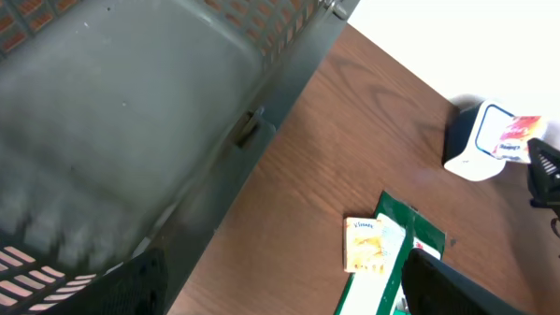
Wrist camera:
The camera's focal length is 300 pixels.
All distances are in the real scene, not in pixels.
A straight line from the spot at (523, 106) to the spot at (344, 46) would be 344 millimetres long.
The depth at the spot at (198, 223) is 120 millimetres.
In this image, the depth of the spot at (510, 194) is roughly 595 millimetres.
